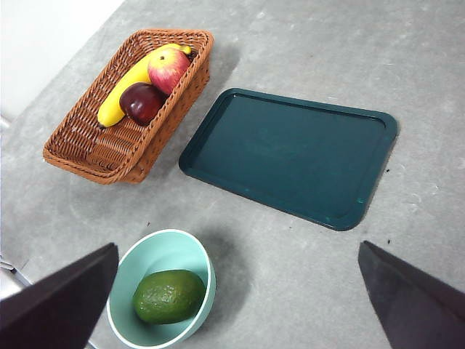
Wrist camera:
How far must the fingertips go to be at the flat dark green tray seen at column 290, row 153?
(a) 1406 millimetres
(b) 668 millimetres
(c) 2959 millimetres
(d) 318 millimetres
d
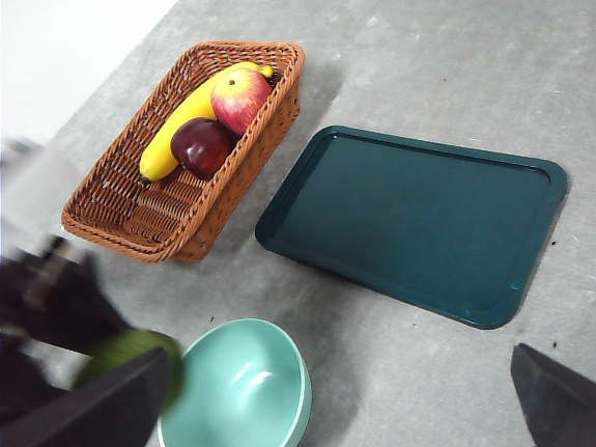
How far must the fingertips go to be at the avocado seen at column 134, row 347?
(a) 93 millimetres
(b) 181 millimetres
b
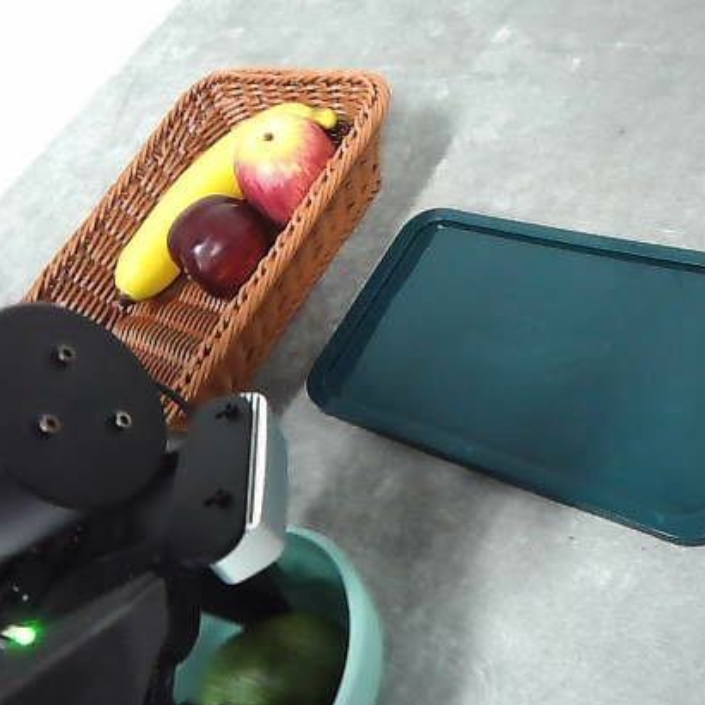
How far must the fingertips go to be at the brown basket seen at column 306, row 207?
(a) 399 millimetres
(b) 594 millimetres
a
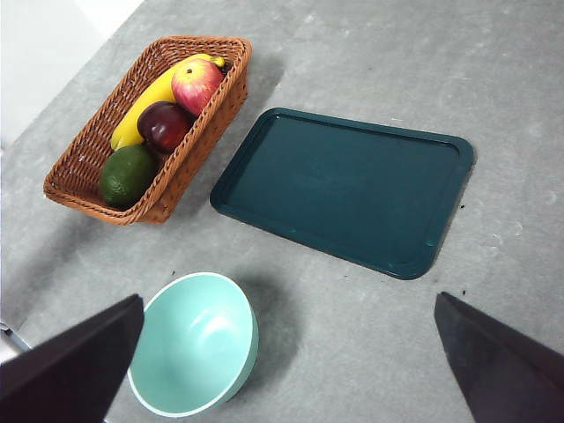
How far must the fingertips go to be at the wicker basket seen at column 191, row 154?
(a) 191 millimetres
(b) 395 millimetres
b
